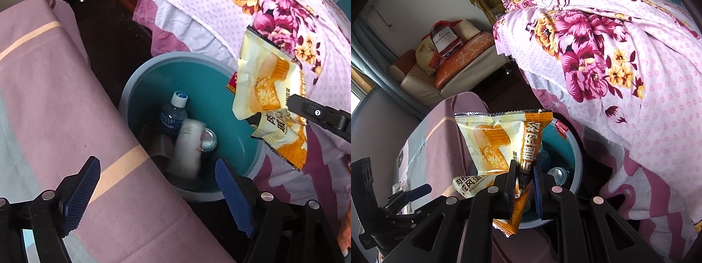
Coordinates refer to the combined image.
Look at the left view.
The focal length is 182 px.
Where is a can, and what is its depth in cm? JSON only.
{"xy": [208, 138], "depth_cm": 35.5}
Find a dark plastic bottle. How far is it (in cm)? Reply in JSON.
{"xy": [173, 117], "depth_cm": 37.5}
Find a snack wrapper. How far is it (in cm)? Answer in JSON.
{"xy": [265, 97], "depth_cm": 15.4}
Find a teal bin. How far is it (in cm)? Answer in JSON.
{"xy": [256, 160], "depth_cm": 23.5}
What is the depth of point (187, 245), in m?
0.131
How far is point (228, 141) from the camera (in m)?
0.356
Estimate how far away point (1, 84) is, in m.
0.153
